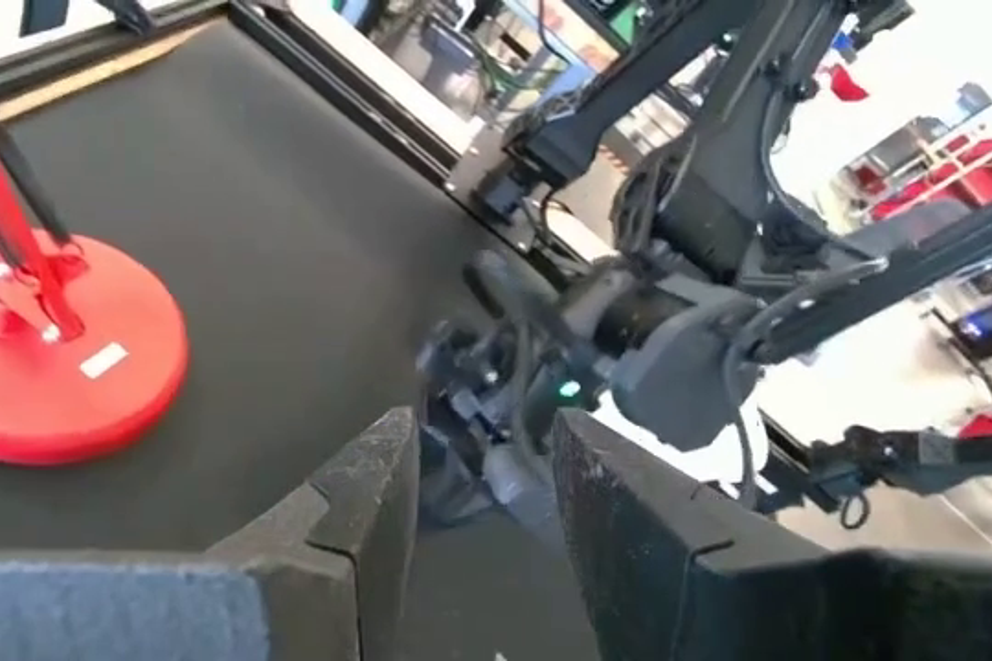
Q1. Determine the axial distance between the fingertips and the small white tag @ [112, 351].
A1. The small white tag @ [112, 351] is 9 in ahead.

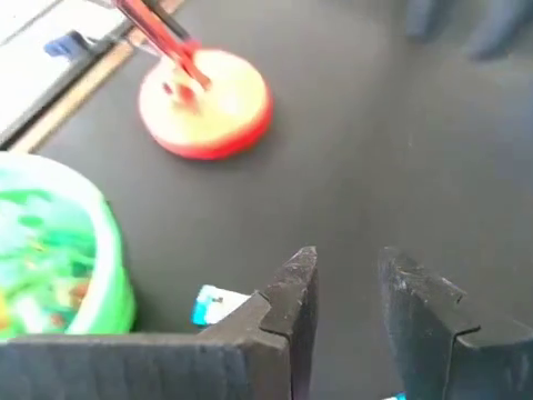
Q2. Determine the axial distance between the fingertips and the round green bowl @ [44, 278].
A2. The round green bowl @ [44, 278] is 5 in ahead.

